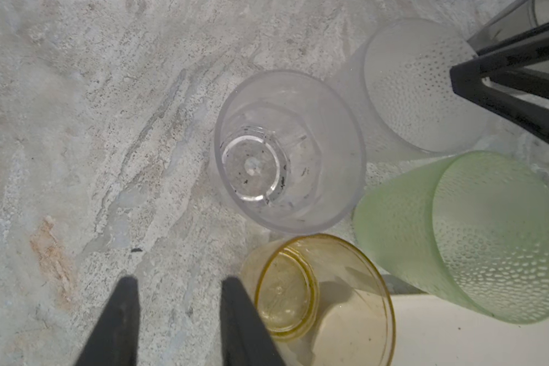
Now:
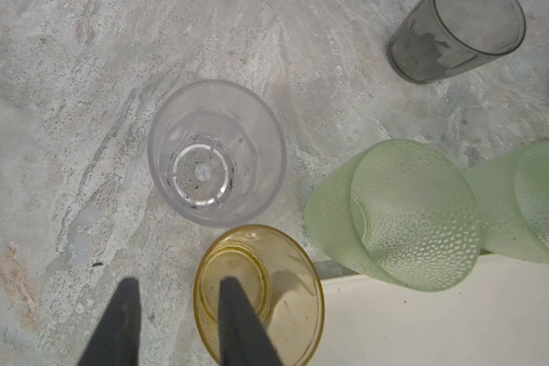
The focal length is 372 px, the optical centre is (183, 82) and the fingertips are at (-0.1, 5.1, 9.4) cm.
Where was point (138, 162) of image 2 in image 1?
[185, 147]
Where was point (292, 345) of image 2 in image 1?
out of view
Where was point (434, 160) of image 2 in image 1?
[521, 176]
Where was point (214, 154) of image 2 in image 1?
[266, 148]
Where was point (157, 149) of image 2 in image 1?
[222, 139]
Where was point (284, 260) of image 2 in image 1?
[341, 272]
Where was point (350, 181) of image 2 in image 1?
[432, 193]
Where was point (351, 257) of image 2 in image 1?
[421, 275]
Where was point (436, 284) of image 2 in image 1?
[521, 314]
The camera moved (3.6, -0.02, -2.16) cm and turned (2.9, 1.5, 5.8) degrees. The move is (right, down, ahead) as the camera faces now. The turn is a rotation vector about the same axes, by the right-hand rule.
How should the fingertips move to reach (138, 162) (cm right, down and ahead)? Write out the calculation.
Same point in image 1: (185, 147)
Lens distortion: small
Corrected for the turn = (185, 147) rotated by (-2.9, -1.5, -5.8) degrees = (183, 167)
Disparity in x = 183 − 138 = 45 px
Pixels from centre = 183 − 183 = 0 px
Depth = (focal length × move right − pixels from centre × move ahead) ÷ disparity = (372 × 3.6 − 0 × (-2.16)) ÷ 45 = (1339.2 − 0) ÷ 45 = 1339.2 ÷ 45 = 29.8 cm
Right of the camera ≈ -3.6 cm
Down from the camera ≈ 6.0 cm
From the fingertips = (right, down, depth) − fingertips = (-3.6, 6.0, 29.8) − (-0.1, 5.1, 9.4) = (-3.5, 0.9, 20.4) cm
Would closing now pinch that exact spot? no
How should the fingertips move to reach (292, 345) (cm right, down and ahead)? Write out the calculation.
Same point in image 1: out of view, so can't triangulate
Estimated depth ≈ 21.3 cm
Right of the camera ≈ 6.3 cm
Down from the camera ≈ 14.1 cm
From the fingertips = (right, down, depth) − fingertips = (6.3, 14.1, 21.3) − (-0.1, 5.1, 9.4) = (6.4, 9.0, 11.9) cm
Would closing now pinch that exact spot? no
